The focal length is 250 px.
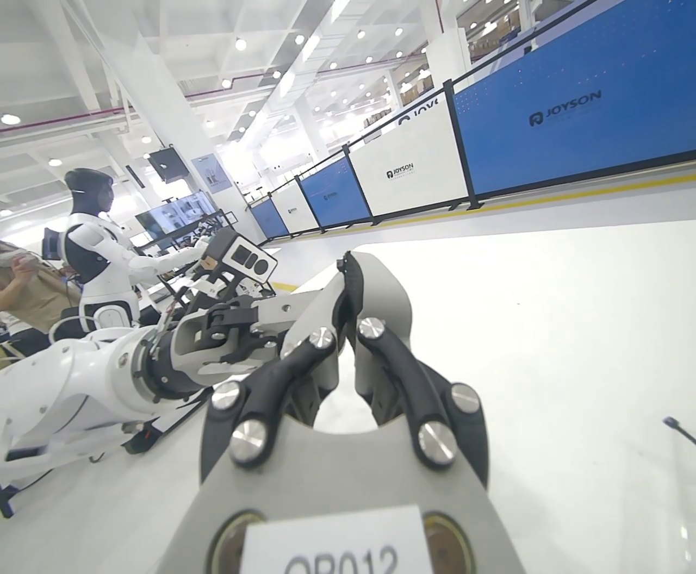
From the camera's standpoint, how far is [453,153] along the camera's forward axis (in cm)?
206.4

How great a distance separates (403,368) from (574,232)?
490 millimetres

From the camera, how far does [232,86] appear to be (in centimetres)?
435.8

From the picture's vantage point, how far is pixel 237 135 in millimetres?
5130

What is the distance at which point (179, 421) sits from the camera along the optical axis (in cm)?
143.7

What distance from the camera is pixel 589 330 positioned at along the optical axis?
10.26 inches

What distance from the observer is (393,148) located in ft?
7.813

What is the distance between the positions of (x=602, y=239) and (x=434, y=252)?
272 millimetres

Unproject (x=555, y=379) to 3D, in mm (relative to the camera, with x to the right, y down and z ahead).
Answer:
(188, 107, 235)

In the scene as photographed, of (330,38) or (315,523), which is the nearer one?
(315,523)

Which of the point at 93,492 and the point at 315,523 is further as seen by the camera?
the point at 93,492

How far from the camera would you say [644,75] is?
1220mm

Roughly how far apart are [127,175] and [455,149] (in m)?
4.908

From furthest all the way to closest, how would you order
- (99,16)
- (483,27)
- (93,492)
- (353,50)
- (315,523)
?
(353,50) → (483,27) → (99,16) → (93,492) → (315,523)

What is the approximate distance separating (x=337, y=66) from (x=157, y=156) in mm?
4054

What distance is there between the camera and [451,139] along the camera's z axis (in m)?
2.008

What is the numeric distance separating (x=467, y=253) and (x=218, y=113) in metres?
5.866

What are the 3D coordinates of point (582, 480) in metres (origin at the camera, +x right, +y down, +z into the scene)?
(0.156, 0.148, 0.170)

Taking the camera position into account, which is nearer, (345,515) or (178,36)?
(345,515)

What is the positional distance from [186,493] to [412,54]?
7.049 m

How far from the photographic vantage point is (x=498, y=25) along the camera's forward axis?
3.907 m

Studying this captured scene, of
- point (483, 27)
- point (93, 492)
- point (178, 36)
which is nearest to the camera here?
point (93, 492)

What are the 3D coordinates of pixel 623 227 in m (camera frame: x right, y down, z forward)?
(0.402, -0.065, 0.373)
